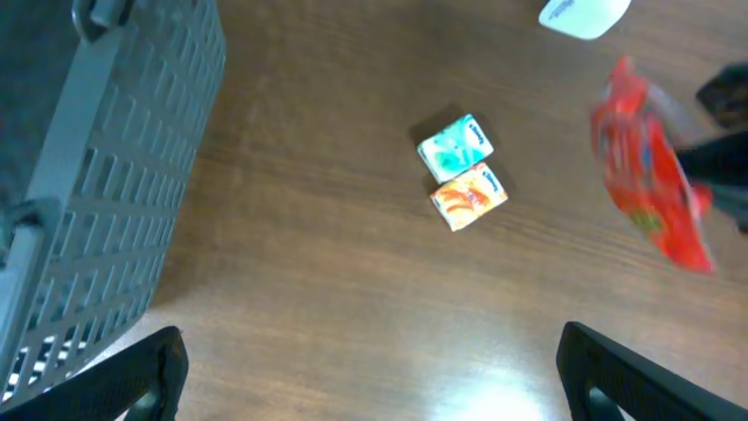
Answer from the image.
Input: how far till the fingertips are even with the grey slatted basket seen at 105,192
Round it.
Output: About 15 cm, forward only.
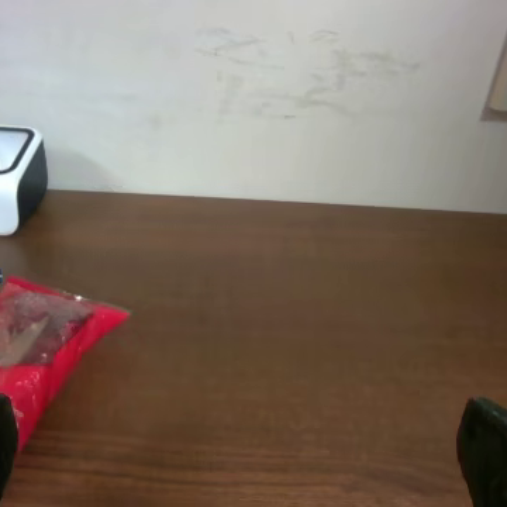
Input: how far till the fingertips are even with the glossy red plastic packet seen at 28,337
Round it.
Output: About 19 cm, forward only.
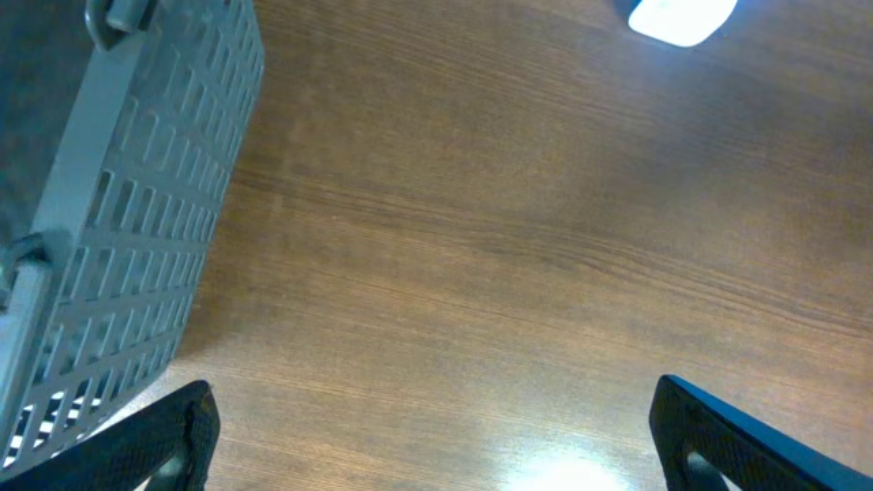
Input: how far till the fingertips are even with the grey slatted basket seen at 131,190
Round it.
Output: About 15 cm, forward only.
